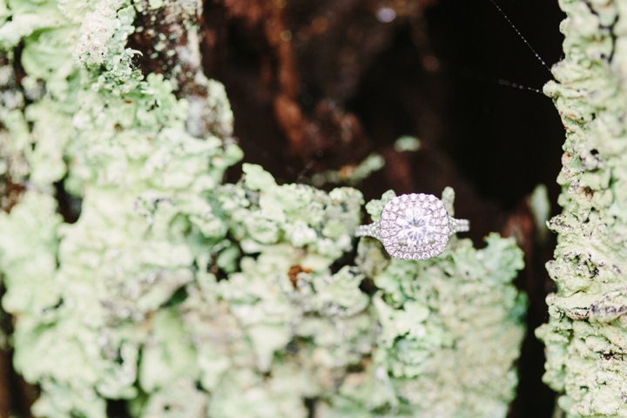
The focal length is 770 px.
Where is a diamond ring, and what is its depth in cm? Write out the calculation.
Location: (414, 226)
Edges: (355, 232), (469, 223)
Span in the image = √((469 - 355)² + (232 - 223)²) = 114 px
Actual span ≈ 2.0 cm
Depth = focal length × actual span / span in the image = 770 × 2.0 / 114 = 13.5 cm
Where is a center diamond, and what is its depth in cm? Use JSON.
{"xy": [415, 226], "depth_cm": 13.4}
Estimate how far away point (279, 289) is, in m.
0.15
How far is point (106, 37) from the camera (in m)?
0.13
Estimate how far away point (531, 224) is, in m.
0.15
